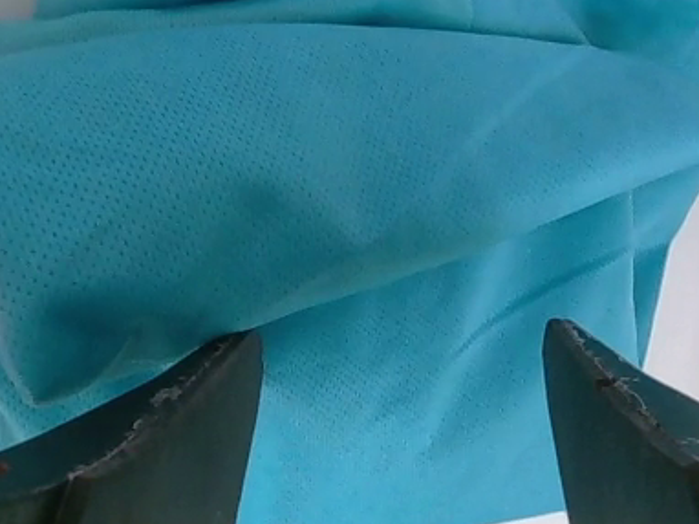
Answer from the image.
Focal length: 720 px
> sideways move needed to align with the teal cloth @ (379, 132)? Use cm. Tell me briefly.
0.4 cm to the left or so.
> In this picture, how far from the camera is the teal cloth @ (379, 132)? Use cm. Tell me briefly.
Maybe 15.1 cm.
